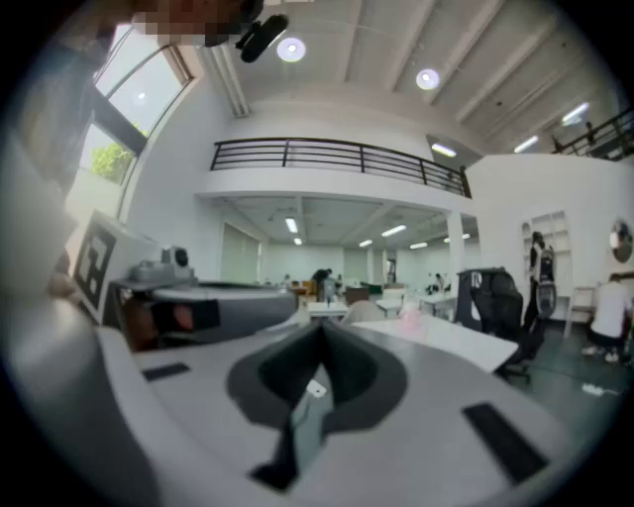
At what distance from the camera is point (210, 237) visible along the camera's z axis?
9.508 ft

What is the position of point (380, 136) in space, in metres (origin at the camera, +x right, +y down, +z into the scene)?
(1.441, -2.762, 2.987)

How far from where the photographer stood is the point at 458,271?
2378mm

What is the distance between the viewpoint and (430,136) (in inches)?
144.19

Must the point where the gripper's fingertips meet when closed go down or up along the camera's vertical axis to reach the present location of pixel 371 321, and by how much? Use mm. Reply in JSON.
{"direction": "down", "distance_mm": 625}

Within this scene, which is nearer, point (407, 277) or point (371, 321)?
point (371, 321)

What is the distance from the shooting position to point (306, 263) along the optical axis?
23.477ft

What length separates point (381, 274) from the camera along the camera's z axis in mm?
7242

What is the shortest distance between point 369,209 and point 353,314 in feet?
9.412

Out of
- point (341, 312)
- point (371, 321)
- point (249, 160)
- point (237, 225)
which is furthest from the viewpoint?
point (237, 225)

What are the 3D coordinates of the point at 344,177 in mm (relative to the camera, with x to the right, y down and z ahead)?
(393, -1253, 2447)

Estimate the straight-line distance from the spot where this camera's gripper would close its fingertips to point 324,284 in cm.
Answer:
502.7

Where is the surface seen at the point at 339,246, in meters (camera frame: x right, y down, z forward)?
(0.870, -0.164, 7.321)

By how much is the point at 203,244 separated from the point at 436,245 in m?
8.947

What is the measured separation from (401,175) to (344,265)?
5.000 meters

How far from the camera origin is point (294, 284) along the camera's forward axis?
7.045 metres

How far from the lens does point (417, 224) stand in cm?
437.9

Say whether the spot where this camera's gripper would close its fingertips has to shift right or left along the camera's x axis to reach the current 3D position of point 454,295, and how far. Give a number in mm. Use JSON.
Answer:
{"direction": "right", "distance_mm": 2750}

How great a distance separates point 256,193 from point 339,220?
2654 mm

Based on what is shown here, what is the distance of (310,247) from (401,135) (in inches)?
224.45

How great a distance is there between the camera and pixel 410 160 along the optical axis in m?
2.928

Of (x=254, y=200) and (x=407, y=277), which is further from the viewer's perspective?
(x=407, y=277)

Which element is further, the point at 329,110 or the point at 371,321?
the point at 329,110

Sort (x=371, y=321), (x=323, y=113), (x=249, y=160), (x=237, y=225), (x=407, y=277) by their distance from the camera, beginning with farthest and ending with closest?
(x=407, y=277)
(x=237, y=225)
(x=323, y=113)
(x=249, y=160)
(x=371, y=321)

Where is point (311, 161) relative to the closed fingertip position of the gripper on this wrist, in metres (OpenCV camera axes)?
(-0.189, -1.745, 2.535)

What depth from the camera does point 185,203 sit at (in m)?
2.026

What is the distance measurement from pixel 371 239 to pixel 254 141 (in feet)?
18.188
